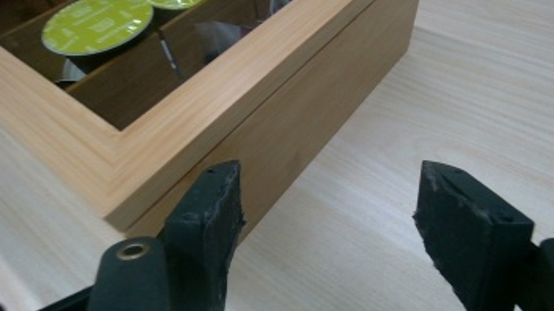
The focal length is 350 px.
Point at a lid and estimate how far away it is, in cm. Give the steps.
Pixel: (97, 23)
Edges: (44, 39), (150, 8)
Apparent size = √((150 - 44)² + (39 - 8)²) = 110 px
Physical size ≈ 5.2 cm
Distance = focal length · physical size / apparent size = 350 · 5.2 / 110 = 16.5 cm
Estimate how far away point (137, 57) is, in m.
0.172
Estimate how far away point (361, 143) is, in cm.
22.0
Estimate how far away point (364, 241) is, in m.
0.182
